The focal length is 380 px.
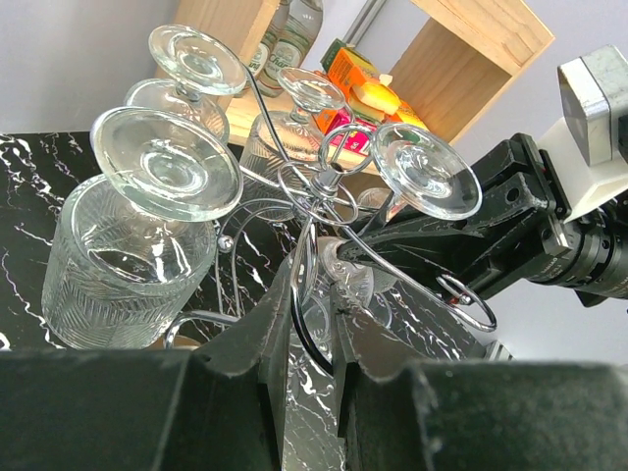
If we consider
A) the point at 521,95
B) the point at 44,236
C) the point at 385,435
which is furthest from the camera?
the point at 521,95

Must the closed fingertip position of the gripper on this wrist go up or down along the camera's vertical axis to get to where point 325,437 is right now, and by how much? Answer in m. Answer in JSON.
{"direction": "down", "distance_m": 0.237}

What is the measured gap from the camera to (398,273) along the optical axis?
0.856ft

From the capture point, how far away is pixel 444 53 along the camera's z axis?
0.624m

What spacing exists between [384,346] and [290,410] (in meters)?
0.457

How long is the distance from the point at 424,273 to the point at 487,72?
1.467 feet

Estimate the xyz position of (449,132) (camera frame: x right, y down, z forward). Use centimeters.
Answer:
(21.7, -17.1, 61.4)

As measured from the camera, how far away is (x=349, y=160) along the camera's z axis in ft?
1.842

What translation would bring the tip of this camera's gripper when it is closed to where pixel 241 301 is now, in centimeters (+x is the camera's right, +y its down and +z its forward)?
(-10.6, 7.3, 41.2)

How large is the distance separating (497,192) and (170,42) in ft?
0.663

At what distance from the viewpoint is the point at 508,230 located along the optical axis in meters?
0.212

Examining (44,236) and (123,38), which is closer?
(44,236)

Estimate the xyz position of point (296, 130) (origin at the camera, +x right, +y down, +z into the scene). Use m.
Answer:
(-0.015, -0.086, 0.301)

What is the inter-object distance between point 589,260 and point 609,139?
0.090 meters

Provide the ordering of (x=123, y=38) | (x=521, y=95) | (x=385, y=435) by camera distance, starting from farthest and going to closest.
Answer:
1. (x=521, y=95)
2. (x=123, y=38)
3. (x=385, y=435)

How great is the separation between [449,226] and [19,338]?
16.55 inches

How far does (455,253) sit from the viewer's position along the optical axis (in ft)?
0.805

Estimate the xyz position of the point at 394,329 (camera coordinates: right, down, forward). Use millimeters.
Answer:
(148, 167, 711)

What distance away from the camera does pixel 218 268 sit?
0.570 metres

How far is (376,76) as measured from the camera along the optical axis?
1.852 ft

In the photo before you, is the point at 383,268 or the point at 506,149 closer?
the point at 506,149

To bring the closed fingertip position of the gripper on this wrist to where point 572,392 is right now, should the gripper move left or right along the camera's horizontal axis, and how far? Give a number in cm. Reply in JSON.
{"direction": "right", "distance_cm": 2.4}

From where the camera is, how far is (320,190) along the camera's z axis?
0.241m

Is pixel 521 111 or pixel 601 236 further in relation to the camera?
pixel 521 111

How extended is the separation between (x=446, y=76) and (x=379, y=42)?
0.303 meters

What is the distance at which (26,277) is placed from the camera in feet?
1.375

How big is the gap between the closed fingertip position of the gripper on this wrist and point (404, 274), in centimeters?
13.2
